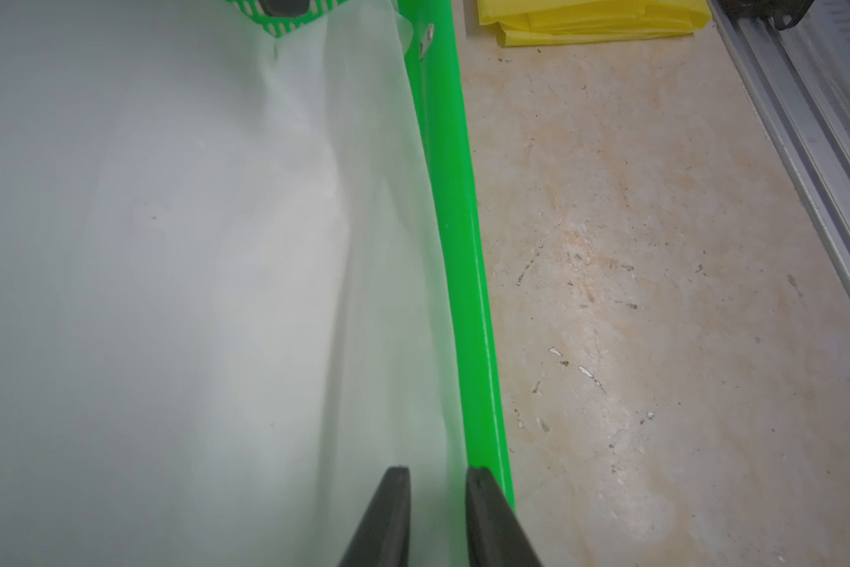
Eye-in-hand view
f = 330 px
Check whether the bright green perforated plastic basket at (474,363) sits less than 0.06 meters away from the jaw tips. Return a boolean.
True
